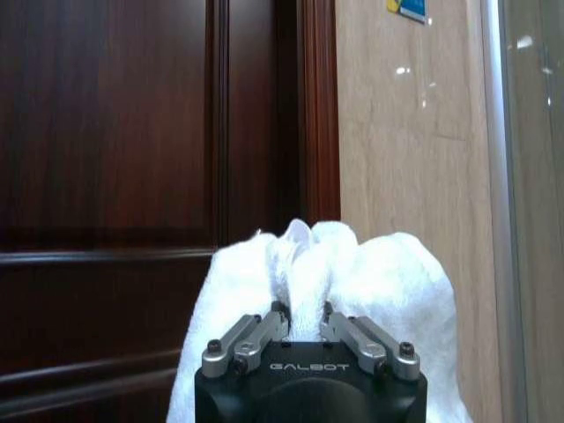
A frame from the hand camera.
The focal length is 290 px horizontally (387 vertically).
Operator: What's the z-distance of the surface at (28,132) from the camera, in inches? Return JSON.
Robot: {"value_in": 18.4}
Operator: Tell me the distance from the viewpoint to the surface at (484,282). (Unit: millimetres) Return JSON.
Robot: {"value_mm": 732}
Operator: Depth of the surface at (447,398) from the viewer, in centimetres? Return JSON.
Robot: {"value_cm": 23.5}
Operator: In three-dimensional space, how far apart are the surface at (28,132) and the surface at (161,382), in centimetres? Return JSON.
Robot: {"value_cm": 38.4}
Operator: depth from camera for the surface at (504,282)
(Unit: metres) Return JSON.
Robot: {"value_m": 0.735}
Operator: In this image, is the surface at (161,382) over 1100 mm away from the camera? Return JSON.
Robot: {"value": false}
